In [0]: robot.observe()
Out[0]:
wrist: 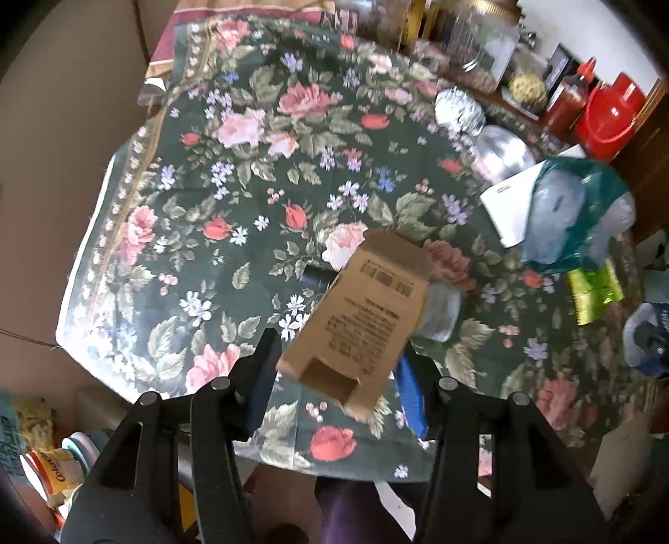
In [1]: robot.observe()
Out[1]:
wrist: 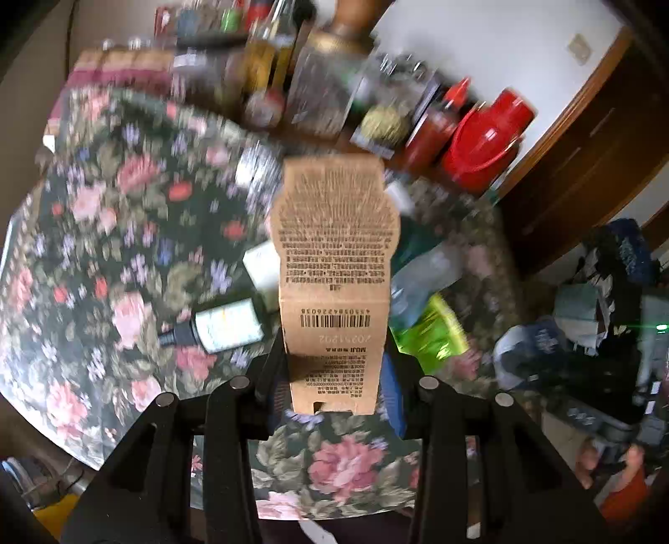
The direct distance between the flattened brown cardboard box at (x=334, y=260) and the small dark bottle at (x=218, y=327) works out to 10.2 centimetres.
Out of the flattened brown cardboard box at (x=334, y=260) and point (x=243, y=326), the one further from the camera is point (x=243, y=326).
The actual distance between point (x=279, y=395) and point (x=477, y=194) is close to 41.6 centimetres.
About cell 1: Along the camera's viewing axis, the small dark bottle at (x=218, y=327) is 14.9 centimetres out.
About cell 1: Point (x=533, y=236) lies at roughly 128.5 centimetres from the camera.
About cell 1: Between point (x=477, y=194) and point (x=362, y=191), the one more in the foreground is point (x=362, y=191).
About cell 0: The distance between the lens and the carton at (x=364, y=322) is 8.8 centimetres.
